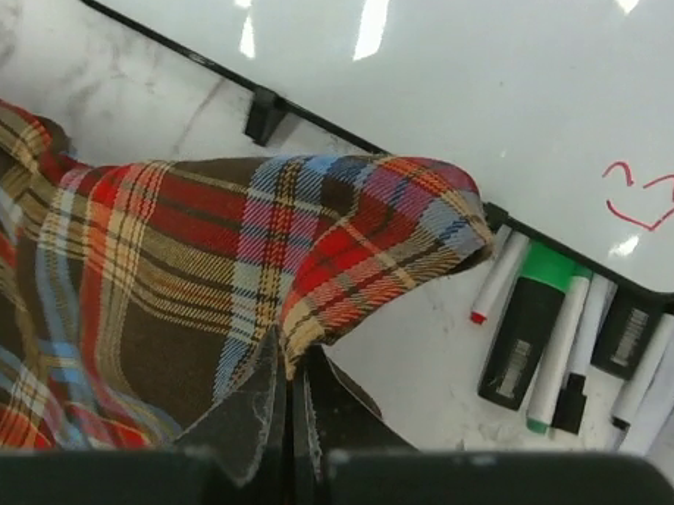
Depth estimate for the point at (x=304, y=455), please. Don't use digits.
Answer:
Three inches.
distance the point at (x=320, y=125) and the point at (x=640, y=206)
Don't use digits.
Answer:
Seven inches.
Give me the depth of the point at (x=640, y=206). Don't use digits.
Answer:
Twelve inches.
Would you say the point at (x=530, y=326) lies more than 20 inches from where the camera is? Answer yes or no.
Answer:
No.
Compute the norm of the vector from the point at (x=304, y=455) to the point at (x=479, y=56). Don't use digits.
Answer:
Eleven inches.
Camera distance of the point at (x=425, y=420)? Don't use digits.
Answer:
Thirteen inches.
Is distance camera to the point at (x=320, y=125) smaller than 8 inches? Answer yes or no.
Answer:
No.
